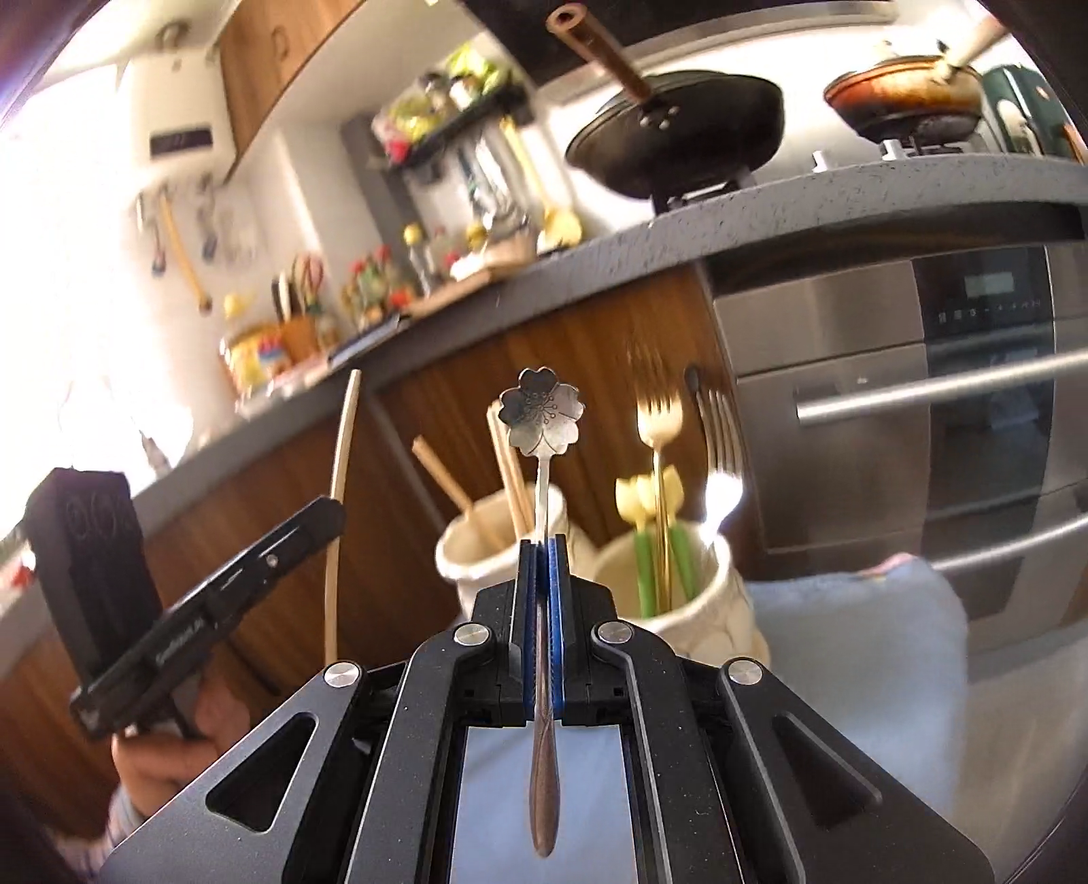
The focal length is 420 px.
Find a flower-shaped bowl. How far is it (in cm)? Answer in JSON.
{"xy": [540, 409], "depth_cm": 13.1}
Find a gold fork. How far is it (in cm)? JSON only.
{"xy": [657, 422], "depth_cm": 22.8}
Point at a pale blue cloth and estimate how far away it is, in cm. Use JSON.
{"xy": [864, 653], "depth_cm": 18.8}
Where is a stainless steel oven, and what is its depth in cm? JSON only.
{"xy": [904, 422], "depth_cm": 29.1}
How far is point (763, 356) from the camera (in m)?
0.337
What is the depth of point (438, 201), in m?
0.975
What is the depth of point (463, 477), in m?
0.583
